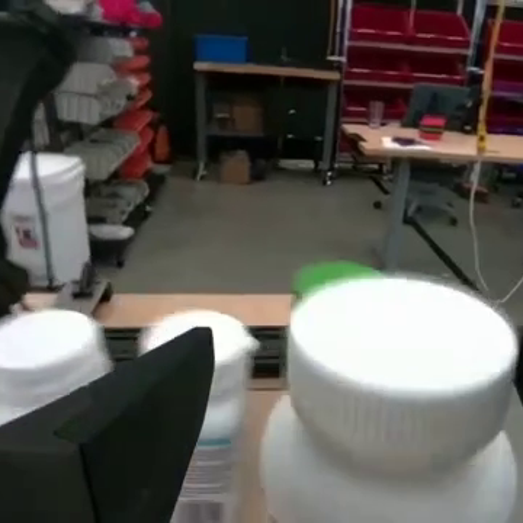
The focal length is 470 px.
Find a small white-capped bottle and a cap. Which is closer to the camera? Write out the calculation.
Small white-capped bottle: at (38, 353), depth ≈ 16.6 cm
Cap: at (403, 347), depth ≈ 8.7 cm
Depths: 8.7 < 16.6
Closer to the camera: cap
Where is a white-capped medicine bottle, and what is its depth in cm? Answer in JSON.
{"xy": [387, 445], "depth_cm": 8.0}
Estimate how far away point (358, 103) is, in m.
4.24
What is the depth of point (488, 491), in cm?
9.4
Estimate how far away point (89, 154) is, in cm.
240.9
